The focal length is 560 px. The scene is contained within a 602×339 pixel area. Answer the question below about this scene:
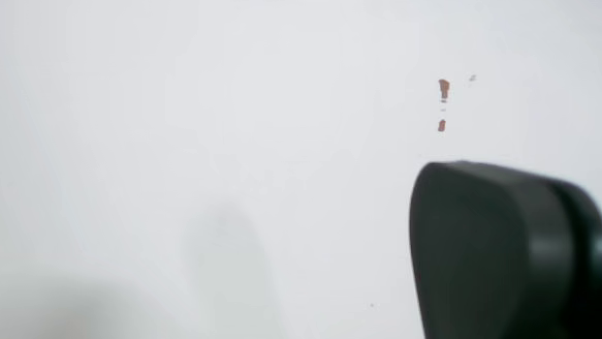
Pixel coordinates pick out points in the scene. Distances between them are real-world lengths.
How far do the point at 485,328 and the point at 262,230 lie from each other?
0.149 m

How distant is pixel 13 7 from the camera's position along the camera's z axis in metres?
0.270

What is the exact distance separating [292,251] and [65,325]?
0.093 m

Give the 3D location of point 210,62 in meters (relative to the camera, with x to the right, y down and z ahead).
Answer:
(-0.042, -0.048, 0.259)

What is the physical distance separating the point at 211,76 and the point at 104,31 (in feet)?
0.194

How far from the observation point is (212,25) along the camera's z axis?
0.267 m

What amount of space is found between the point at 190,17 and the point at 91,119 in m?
0.068

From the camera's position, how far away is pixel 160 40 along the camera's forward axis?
264 millimetres

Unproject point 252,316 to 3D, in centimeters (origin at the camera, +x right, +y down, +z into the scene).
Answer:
(-1.8, 5.4, 20.2)

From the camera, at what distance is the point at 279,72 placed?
0.837ft

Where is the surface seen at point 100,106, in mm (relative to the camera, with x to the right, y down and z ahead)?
(-91, -29, 250)

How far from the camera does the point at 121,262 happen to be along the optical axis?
0.710 ft

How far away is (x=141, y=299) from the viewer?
8.18 inches

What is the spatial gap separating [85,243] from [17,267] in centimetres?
3.0

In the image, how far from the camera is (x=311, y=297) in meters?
0.204

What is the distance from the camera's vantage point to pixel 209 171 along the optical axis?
0.774 ft

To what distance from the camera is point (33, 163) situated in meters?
0.237

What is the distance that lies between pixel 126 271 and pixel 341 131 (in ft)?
0.344
